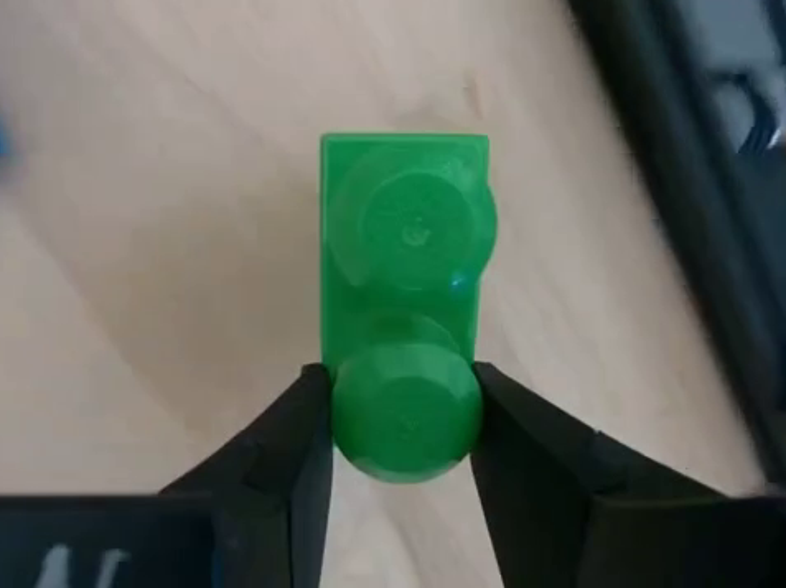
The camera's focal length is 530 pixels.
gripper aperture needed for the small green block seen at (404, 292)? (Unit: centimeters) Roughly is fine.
Maybe 3 centimeters.
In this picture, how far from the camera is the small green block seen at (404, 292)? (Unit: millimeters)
It's 97 millimeters away.
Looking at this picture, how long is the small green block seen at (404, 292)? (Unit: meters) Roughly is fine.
Estimated 0.06 meters.
